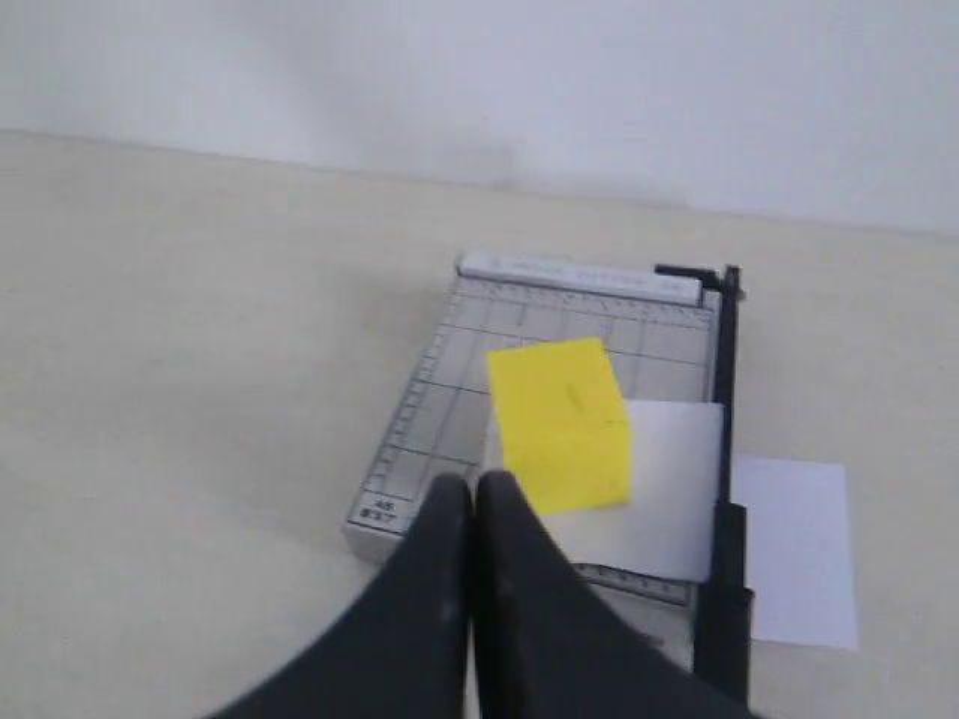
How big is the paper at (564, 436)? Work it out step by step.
Real span ≈ 8.4 cm
Edges: (550, 343), (575, 508)
Span in the image = √((575 - 550)² + (508 - 343)²) = 167 px
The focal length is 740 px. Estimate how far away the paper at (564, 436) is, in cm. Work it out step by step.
Distance = focal length · real span / span in the image = 740 · 8.4 / 167 = 37.2 cm
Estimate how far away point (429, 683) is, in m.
0.064
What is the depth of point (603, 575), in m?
0.353
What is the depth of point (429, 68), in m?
0.599
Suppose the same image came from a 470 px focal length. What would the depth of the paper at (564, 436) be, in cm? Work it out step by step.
Distance = focal length · real span / span in the image = 470 · 8.4 / 167 = 23.6 cm
